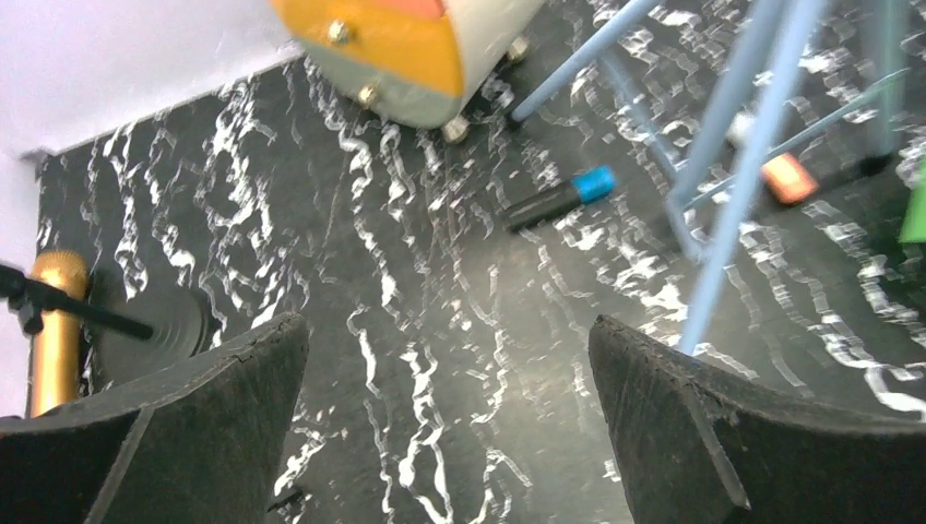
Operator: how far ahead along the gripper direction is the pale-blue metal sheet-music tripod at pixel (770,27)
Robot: 146 mm or so.
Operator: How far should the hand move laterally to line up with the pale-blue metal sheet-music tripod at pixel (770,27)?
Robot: It's 152 mm to the right.
